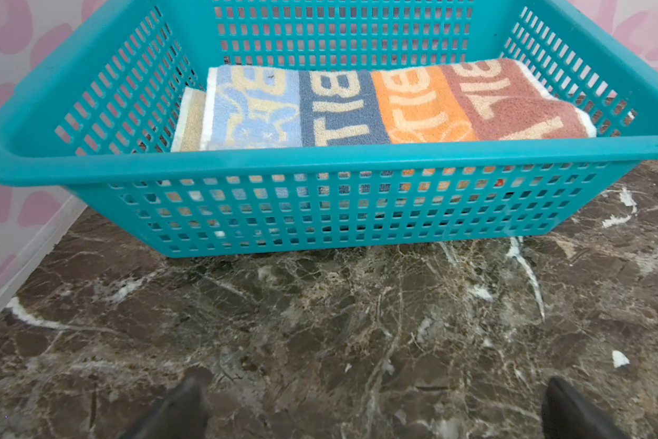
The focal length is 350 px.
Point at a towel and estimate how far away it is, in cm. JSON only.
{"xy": [483, 100], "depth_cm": 27.0}
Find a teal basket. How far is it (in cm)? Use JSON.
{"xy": [80, 131], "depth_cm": 19.6}
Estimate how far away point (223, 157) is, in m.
0.15
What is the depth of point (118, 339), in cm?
20.2
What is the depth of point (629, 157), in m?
0.16
